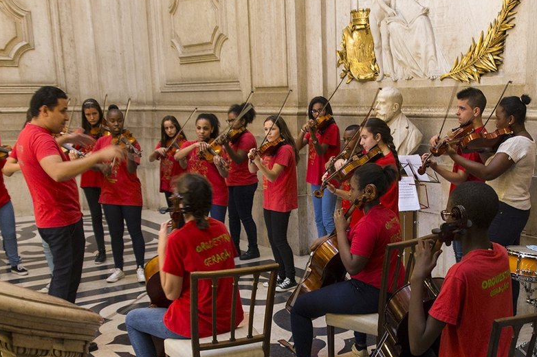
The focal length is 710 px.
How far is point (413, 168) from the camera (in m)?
5.523
